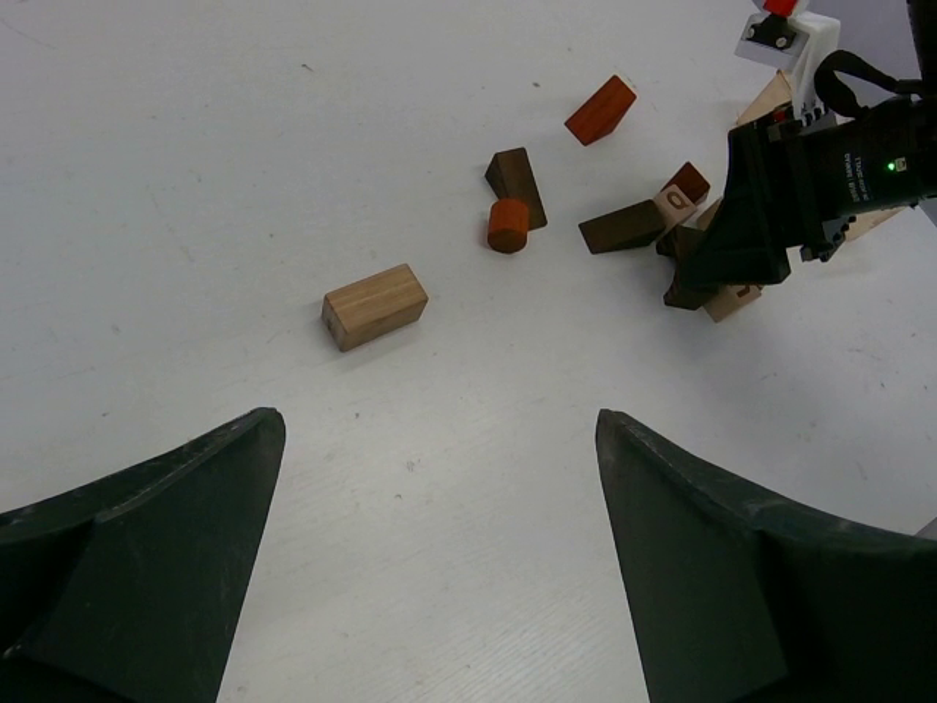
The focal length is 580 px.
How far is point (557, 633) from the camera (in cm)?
33.6
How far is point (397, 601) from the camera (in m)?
0.319
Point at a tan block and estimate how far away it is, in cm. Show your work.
Pixel: (374, 305)
Edges: (327, 327), (421, 285)
Apparent size = √((421 − 327)² + (327 − 285)²) = 103 px
True size ≈ 6.4 cm
Distance from the camera = focal length × true size ÷ apparent size = 580 × 6.4 ÷ 103 = 36.0 cm
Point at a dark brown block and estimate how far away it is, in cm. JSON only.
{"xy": [516, 188], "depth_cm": 44.7}
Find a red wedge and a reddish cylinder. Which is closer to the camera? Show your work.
Red wedge: at (599, 112), depth ≈ 50.5 cm
Reddish cylinder: at (508, 226), depth ≈ 41.4 cm
Compare the depths: 41.4 < 50.5
Answer: reddish cylinder
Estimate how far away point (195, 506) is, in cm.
10.2
